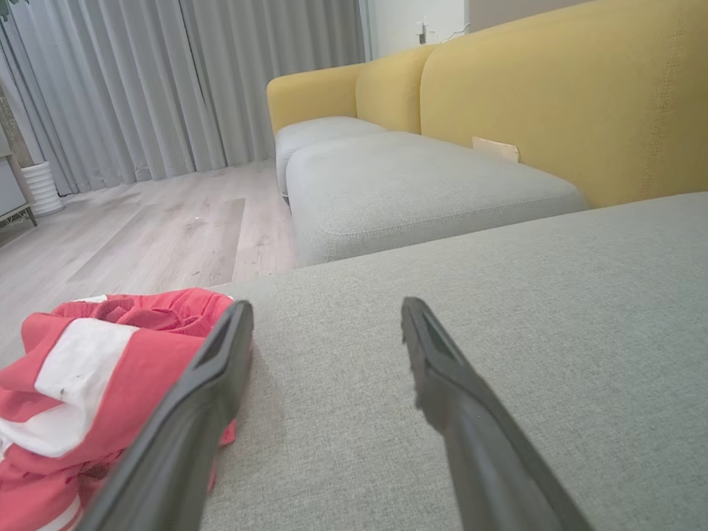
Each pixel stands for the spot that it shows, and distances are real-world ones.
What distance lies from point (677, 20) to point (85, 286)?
6.209ft

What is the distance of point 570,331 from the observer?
0.313 meters

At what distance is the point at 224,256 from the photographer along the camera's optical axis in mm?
1598

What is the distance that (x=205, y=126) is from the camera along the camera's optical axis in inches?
139.05

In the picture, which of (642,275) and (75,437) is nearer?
(75,437)

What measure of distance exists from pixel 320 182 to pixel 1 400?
85.8 cm

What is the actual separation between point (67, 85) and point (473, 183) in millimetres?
3895

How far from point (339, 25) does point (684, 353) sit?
394.0 centimetres

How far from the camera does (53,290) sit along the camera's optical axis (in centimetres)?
147.5

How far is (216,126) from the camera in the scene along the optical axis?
357.9 centimetres

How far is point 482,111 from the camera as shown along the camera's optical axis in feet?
3.971

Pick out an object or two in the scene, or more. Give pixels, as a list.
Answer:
- garment (58, 403)

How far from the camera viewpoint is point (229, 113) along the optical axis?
11.685 feet

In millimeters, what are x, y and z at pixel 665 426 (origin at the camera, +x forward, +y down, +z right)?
(235, 97, 188)

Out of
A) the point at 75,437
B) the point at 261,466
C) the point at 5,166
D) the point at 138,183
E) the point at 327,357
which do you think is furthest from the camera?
the point at 138,183

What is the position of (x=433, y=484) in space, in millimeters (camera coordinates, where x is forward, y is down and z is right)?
(217, 125, 45)

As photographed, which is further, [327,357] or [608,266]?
[608,266]

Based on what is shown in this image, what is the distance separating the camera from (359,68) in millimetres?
2786
